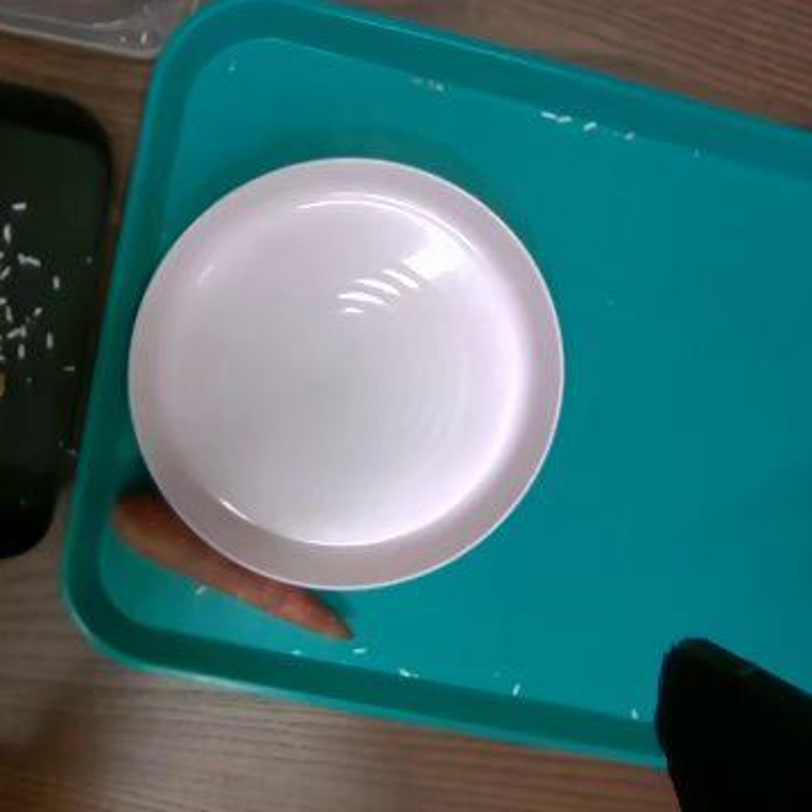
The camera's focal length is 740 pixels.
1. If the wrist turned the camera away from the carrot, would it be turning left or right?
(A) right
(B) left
(A) right
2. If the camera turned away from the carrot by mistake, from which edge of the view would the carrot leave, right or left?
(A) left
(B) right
(A) left
